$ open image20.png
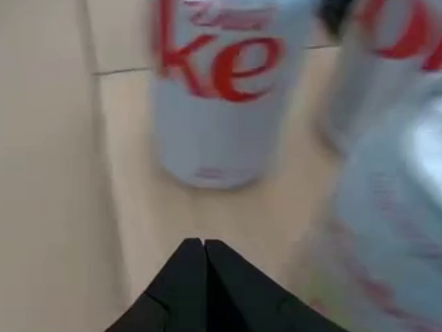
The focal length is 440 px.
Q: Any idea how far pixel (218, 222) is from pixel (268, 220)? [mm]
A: around 25 mm
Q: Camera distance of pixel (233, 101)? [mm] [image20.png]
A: around 176 mm
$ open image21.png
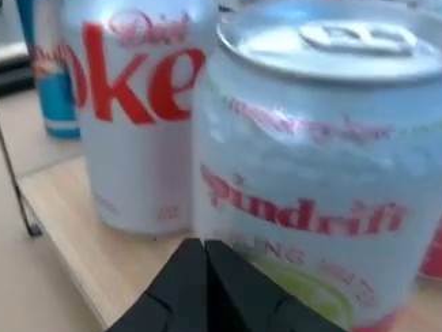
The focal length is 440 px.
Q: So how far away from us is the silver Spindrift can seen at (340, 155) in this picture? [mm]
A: around 106 mm
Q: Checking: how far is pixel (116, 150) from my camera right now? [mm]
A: around 188 mm
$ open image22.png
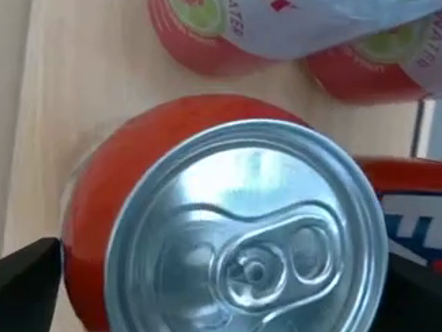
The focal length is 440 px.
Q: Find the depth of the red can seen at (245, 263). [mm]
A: around 79 mm
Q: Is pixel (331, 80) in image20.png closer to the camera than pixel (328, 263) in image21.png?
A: no
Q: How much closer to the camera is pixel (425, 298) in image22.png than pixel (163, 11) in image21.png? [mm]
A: 79 mm
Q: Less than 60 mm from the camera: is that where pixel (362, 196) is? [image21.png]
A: no
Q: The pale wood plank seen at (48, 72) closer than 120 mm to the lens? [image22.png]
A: no
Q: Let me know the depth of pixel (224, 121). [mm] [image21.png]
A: around 113 mm
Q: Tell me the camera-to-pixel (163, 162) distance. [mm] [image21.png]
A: around 193 mm
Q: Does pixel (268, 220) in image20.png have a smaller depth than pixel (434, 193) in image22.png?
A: no
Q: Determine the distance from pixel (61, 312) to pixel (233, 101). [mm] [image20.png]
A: around 141 mm
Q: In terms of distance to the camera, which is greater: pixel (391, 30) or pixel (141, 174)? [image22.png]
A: pixel (391, 30)
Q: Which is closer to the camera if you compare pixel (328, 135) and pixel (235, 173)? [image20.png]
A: pixel (235, 173)
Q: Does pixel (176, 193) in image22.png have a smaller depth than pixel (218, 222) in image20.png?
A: yes
